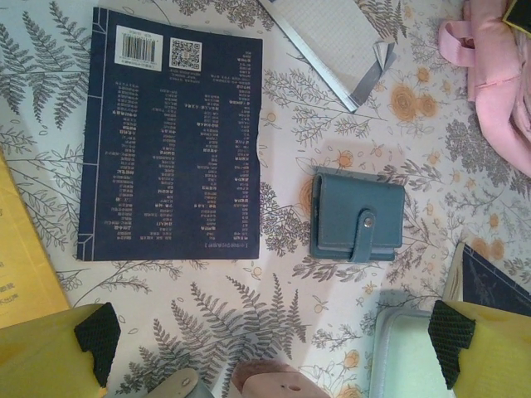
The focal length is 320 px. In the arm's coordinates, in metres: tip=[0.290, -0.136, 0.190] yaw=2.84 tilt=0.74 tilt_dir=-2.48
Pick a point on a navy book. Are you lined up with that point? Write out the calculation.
Navy book: pixel (170, 184)
Spot straight below the gripper: (169, 272)
Offset right in the picture ≈ -0.003 m
Offset up in the picture ≈ 0.066 m
Picture right, in the arm's axes = (cos(yaw), sin(yaw)) = (cos(2.84), sin(2.84)) = (-0.955, 0.297)
Picture up, in the arm's axes = (-sin(yaw), cos(yaw)) = (-0.297, -0.955)
Move = offset right × picture right + offset up × picture up = -0.003 × (-0.955, 0.297) + 0.066 × (-0.297, -0.955) = (-0.017, -0.064) m
New position = tip + move = (0.290, -0.136) + (-0.017, -0.064) = (0.273, -0.200) m
Length of the move = √((-0.017)² + (-0.064)²) = 0.066 m
Lined up (within 0.02 m)? 0.066 ≥ 0.02, so no
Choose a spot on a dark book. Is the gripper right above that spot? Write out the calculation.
Dark book: pixel (476, 282)
Spot straight below the gripper: (169, 272)
Offset right in the picture ≈ 0.354 m
Offset up in the picture ≈ -0.030 m
Picture right, in the arm's axes = (cos(yaw), sin(yaw)) = (cos(2.84), sin(2.84)) = (-0.955, 0.297)
Picture up, in the arm's axes = (-sin(yaw), cos(yaw)) = (-0.297, -0.955)
Move = offset right × picture right + offset up × picture up = 0.354 × (-0.955, 0.297) + (-0.030) × (-0.297, -0.955) = (-0.329, 0.134) m
New position = tip + move = (0.290, -0.136) + (-0.329, 0.134) = (-0.039, -0.002) m
Length of the move = √((-0.329)² + 0.134²) = 0.355 m
Lined up (within 0.02 m)? 0.355 ≥ 0.02, so no
